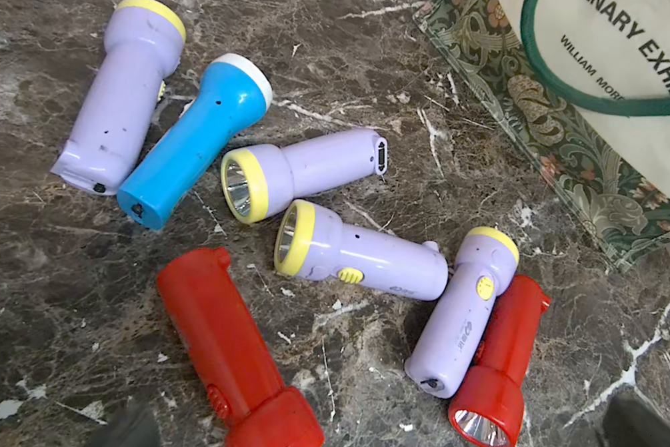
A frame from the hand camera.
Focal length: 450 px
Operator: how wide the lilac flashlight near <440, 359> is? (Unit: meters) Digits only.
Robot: 0.035
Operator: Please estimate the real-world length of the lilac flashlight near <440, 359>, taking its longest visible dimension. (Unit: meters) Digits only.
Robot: 0.121
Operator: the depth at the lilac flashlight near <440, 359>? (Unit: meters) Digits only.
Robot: 0.287
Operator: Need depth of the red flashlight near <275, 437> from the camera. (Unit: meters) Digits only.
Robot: 0.221
